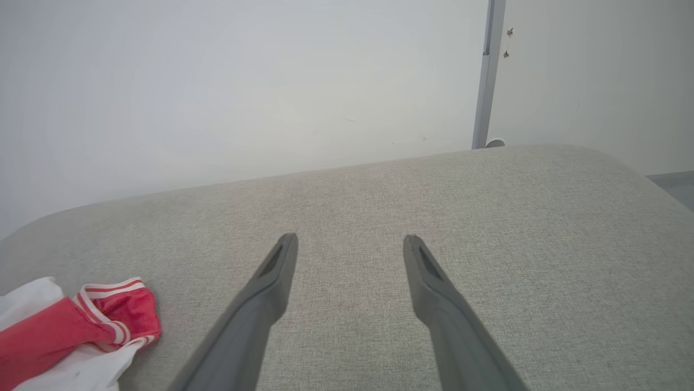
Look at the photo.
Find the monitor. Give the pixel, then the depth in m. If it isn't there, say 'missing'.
missing
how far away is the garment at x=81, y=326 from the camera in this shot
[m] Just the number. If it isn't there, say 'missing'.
0.187
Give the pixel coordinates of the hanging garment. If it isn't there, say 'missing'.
missing
